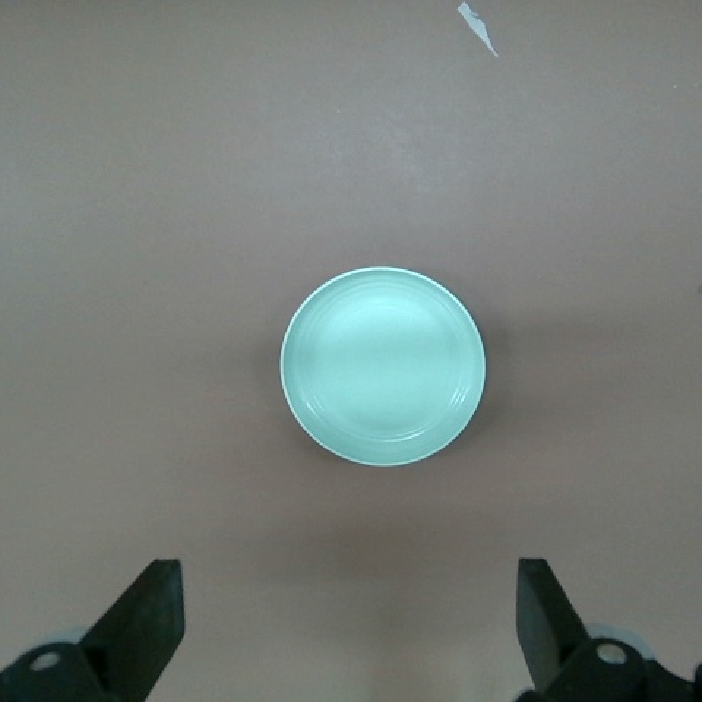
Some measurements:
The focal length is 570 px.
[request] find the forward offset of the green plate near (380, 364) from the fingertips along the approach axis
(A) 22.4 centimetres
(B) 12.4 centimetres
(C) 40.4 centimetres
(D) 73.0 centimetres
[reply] (C)
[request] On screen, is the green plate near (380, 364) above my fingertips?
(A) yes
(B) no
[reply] (A)
